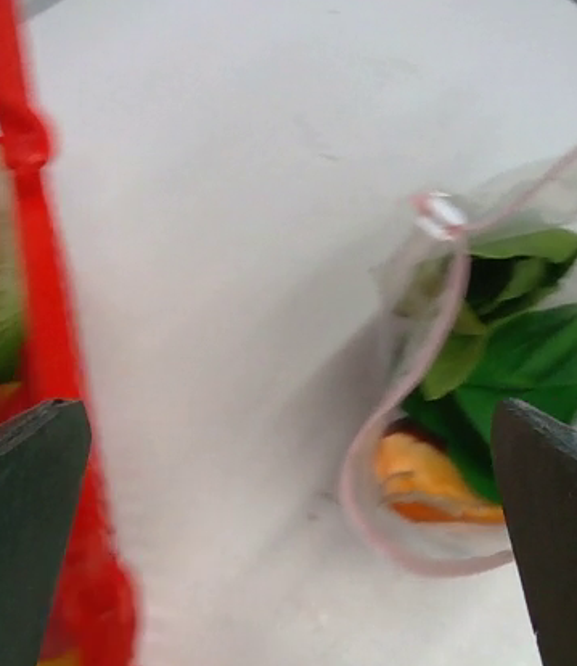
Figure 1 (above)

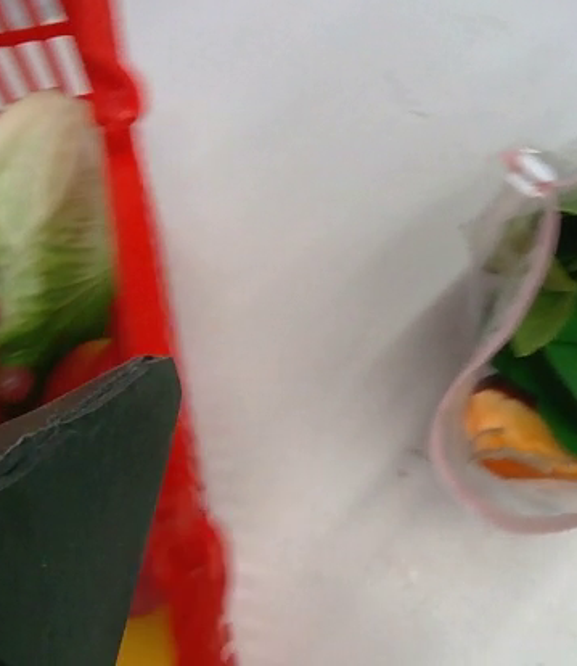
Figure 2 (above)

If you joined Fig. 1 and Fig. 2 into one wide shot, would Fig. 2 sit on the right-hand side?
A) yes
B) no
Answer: B
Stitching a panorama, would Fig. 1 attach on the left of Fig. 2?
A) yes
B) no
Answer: B
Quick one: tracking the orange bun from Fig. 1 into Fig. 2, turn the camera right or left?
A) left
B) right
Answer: B
